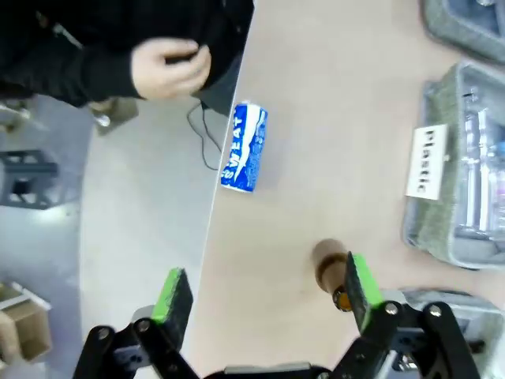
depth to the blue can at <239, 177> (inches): 15.8
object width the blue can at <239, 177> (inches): 1.7
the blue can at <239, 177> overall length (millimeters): 125
